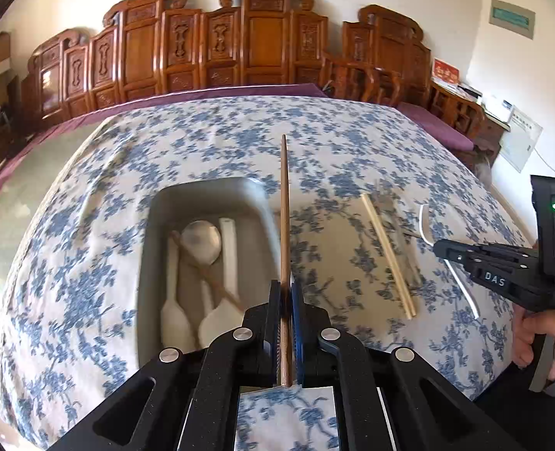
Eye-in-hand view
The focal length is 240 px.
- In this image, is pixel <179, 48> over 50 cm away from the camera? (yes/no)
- yes
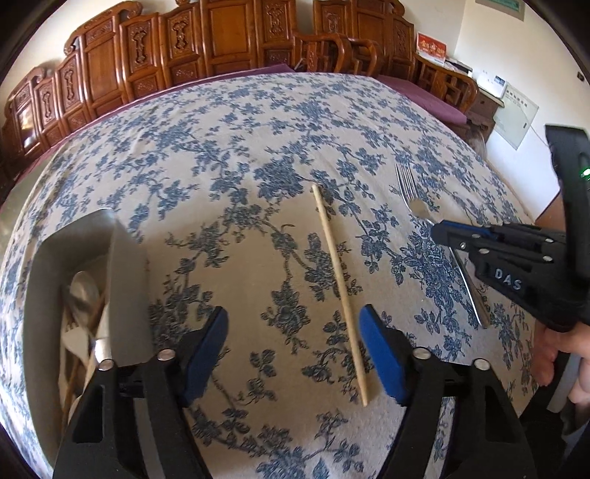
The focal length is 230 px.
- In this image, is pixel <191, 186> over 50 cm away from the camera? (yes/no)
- no
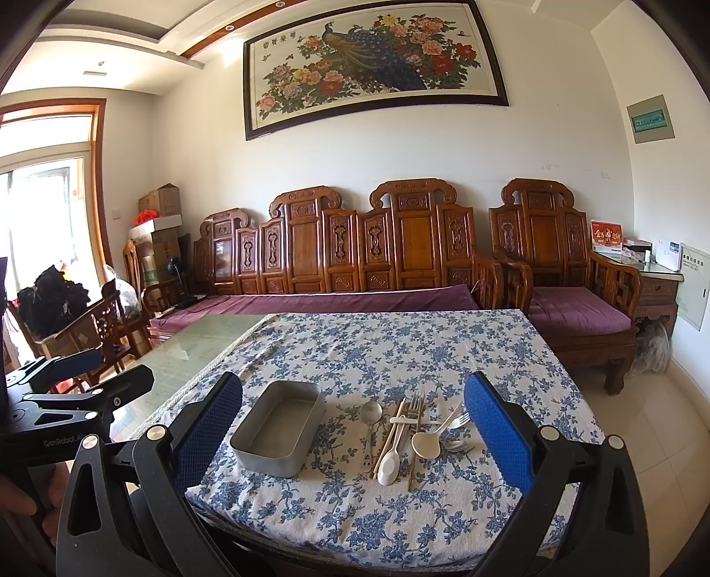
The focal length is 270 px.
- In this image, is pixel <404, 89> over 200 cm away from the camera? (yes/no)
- no
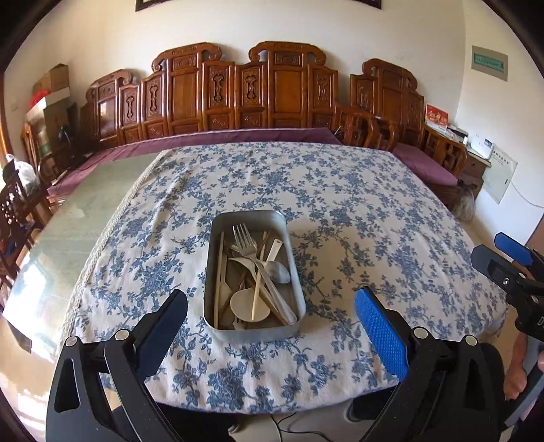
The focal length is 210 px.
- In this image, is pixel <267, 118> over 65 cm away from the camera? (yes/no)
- yes
